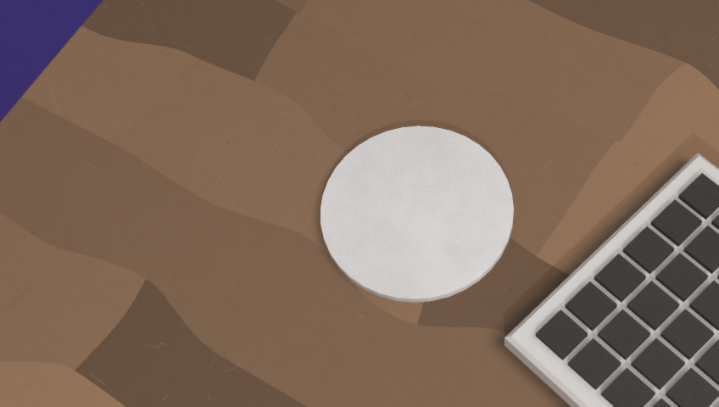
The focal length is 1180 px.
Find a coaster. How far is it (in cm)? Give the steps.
Position in the image: (417, 214)
Opposite edges: (320, 214), (513, 214)
Size in pixels = 513 - 320 = 193 px
Actual size ≈ 9.2 cm
Distance from the camera = focal length × actual size / size in pixels = 1180 × 9.2 / 193 = 56.2 cm
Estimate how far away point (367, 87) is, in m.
0.603
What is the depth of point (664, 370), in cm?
50.2
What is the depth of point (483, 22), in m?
0.614
